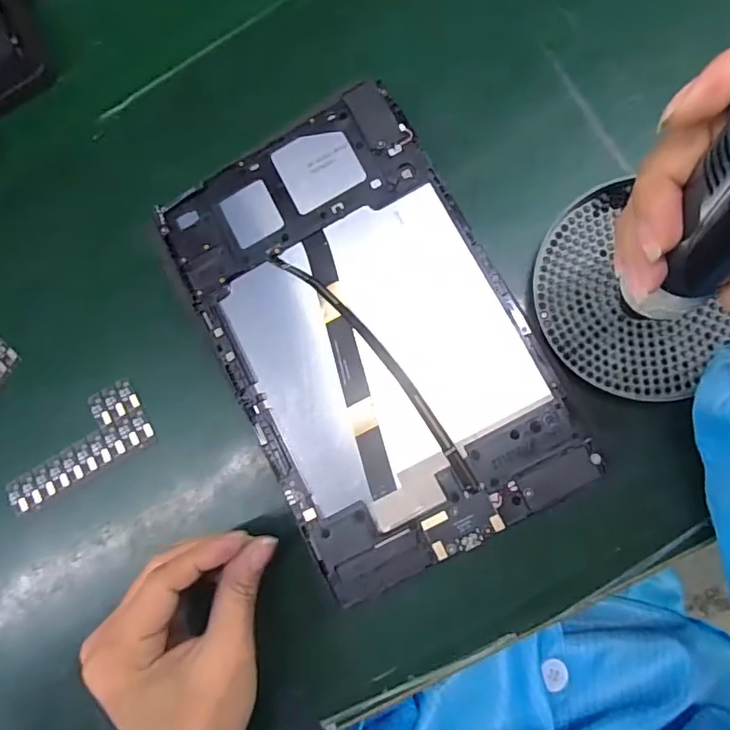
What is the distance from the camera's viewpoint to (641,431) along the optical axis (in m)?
0.276

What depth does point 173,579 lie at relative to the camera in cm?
24.9

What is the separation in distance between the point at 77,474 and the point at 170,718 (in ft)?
0.508

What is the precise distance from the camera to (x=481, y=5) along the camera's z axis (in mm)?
313

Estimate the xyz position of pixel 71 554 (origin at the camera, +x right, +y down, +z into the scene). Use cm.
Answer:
(-17.9, 11.5, 34.1)

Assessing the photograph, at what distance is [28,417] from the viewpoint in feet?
1.125

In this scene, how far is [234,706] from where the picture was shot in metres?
0.251

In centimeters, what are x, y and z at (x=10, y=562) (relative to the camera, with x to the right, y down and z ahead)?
(-21.4, 11.9, 33.9)

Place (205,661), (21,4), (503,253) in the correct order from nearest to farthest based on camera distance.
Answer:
(205,661) < (503,253) < (21,4)

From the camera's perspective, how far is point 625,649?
1.160 feet

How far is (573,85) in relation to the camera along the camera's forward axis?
11.74 inches

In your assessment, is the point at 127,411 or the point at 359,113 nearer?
the point at 359,113

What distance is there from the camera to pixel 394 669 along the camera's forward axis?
11.44 inches

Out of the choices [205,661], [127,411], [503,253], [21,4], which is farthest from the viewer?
[21,4]

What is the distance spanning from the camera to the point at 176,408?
0.388 metres

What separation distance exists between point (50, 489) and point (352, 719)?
221mm

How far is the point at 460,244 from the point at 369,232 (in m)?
0.049

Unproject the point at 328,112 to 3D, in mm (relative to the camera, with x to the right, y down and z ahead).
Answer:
(-20, -140, 301)

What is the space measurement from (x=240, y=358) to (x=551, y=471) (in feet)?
0.565

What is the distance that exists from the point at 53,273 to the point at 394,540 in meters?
0.266

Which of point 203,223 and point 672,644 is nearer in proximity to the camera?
point 203,223

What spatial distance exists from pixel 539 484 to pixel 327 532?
110 mm

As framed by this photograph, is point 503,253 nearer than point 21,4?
Yes
